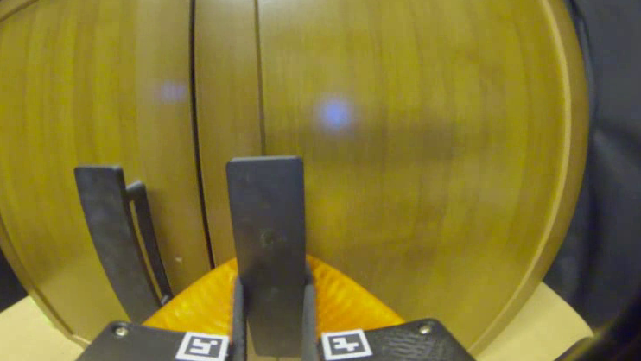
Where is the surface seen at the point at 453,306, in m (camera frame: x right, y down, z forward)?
(0.116, 0.122, 0.193)

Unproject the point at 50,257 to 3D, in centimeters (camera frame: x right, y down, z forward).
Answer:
(-23.2, 9.4, 14.9)

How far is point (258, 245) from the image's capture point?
10.5cm

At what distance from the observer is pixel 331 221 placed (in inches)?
6.07

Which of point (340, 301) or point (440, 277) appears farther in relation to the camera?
point (440, 277)

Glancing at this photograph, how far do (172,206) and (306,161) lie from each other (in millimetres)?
78

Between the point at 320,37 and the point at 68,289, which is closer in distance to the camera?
the point at 320,37

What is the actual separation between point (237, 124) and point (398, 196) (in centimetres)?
9.9

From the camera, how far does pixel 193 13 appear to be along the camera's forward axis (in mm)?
109

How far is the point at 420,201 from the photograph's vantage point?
0.515 feet

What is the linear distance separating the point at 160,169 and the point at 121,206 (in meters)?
0.034

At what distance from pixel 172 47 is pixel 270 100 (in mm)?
63

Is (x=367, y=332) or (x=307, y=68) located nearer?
(x=367, y=332)

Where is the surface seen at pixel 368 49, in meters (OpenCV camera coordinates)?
(0.028, -0.075, 0.128)

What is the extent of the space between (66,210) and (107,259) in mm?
80

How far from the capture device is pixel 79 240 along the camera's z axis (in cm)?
14.6

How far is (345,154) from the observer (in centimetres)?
14.3

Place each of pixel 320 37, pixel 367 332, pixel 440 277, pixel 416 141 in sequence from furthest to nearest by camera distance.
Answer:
pixel 440 277, pixel 416 141, pixel 320 37, pixel 367 332

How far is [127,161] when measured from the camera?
0.132m

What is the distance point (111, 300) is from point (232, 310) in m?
0.166

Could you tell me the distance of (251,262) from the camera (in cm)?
10.7

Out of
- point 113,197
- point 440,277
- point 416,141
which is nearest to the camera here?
point 113,197

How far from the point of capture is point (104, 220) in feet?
0.336
